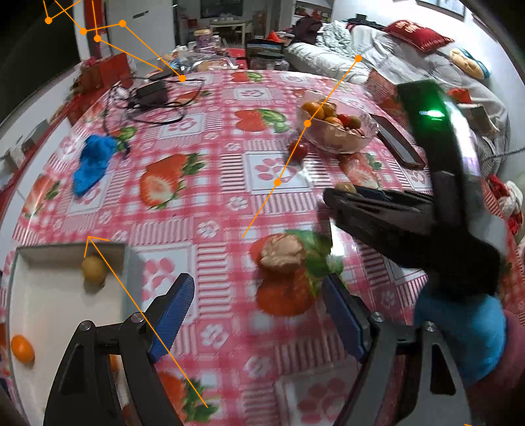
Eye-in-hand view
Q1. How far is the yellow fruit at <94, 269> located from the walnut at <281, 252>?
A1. approx. 16.1 cm

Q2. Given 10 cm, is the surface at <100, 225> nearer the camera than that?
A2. no

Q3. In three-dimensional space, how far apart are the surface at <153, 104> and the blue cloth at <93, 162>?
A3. approx. 17.6 cm

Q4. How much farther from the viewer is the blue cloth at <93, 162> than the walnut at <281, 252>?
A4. approx. 6.4 cm

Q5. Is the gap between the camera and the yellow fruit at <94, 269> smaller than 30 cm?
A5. yes

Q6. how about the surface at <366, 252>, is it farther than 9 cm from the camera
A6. yes

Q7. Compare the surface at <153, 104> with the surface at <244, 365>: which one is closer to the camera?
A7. the surface at <244, 365>

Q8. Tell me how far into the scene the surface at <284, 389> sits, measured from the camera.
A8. approx. 11.0 cm

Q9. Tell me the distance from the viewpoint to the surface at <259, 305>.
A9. approx. 14.6 cm

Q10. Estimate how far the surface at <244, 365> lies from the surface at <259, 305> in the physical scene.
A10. approx. 4.9 cm

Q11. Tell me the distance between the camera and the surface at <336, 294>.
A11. approx. 9.2 cm

